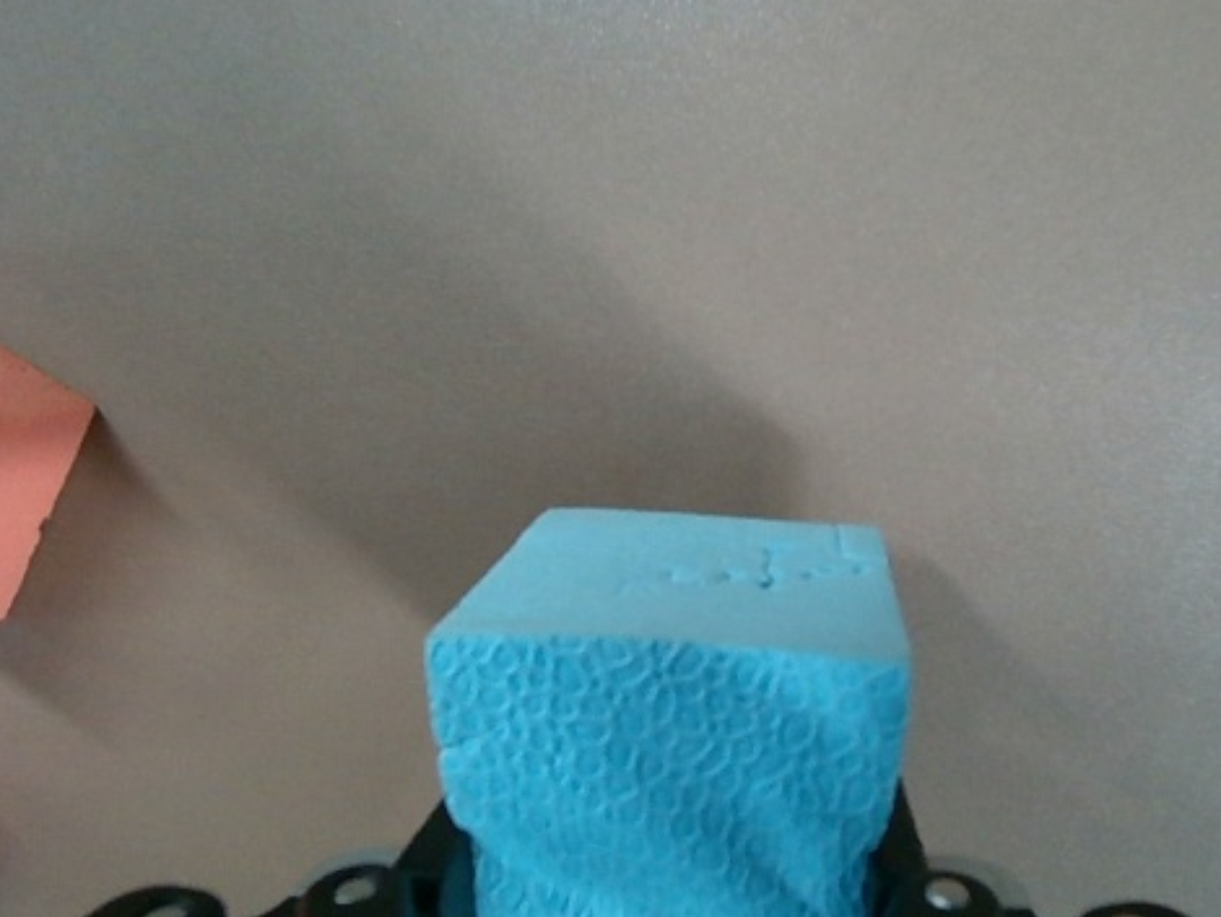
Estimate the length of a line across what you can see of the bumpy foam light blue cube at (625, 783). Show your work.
Actual size ≈ 5.6 cm
Edge pixels: (439, 770), (893, 802)
Size in the image = sqrt((893 - 439)^2 + (802 - 770)^2) = 455 px
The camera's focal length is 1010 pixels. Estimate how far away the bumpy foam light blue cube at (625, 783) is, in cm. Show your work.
Distance from the camera = focal length * actual size / size in the image = 1010 * 5.6 / 455 = 12.4 cm
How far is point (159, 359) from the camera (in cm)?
21.5
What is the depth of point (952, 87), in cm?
18.8
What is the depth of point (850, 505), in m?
0.208
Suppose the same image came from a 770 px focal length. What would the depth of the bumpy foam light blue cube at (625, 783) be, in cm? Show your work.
Distance from the camera = focal length * actual size / size in the image = 770 * 5.6 / 455 = 9.5 cm
